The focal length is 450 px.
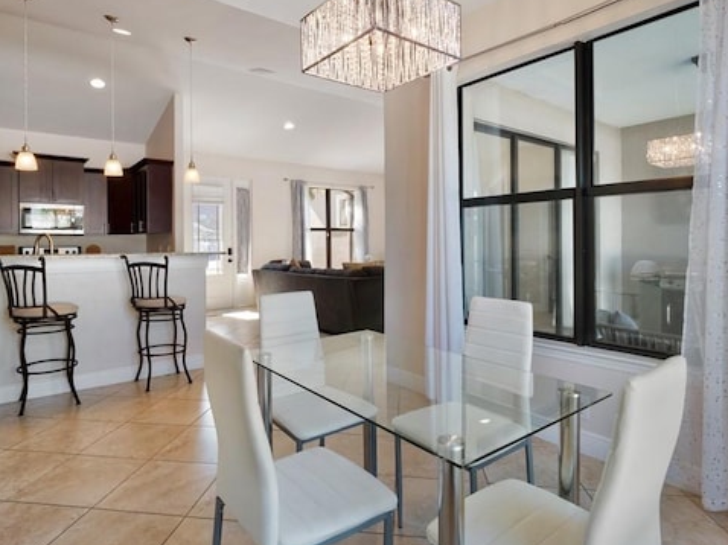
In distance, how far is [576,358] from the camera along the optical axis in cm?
277

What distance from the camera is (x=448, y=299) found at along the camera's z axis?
313 cm

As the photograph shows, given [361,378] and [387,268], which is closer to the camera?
[361,378]

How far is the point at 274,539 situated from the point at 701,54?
2609 millimetres

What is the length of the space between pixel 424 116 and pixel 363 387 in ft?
7.68

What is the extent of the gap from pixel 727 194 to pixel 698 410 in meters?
1.05

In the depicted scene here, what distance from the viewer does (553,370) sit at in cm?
287

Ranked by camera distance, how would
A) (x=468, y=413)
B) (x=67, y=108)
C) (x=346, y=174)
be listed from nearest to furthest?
(x=468, y=413), (x=67, y=108), (x=346, y=174)

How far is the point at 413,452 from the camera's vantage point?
270cm

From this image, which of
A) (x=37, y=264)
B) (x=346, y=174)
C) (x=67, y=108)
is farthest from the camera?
(x=346, y=174)

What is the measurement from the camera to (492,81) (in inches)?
128

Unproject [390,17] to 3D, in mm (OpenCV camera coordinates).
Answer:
(108, -1043, 1784)

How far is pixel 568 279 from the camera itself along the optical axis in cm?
292

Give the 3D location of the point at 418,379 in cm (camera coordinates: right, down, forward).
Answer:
(25, 50, 216)

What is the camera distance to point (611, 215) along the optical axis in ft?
8.81

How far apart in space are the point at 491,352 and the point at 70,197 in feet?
19.4

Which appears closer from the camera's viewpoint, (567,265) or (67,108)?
(567,265)

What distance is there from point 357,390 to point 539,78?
7.91ft

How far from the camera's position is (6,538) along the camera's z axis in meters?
1.93

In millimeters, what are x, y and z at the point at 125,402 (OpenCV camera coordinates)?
(-1874, 1015, 3537)

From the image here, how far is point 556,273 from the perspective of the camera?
3.01 m

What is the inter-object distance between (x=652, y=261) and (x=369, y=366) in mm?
1702
